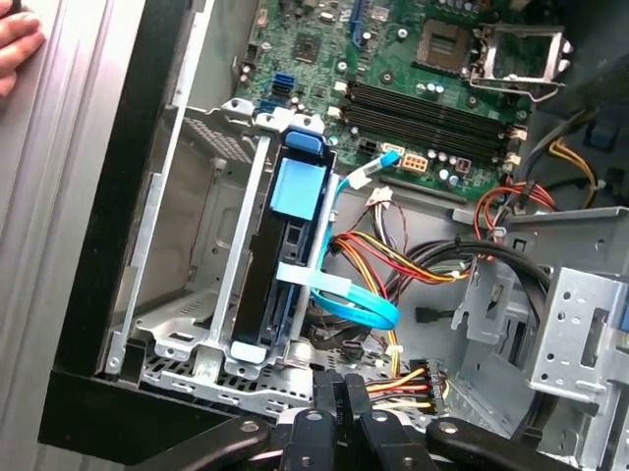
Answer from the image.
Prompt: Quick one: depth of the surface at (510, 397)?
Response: 25.4 cm

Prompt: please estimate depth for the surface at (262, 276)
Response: 19.3 cm

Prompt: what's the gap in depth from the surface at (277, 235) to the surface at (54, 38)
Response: 15.2 cm

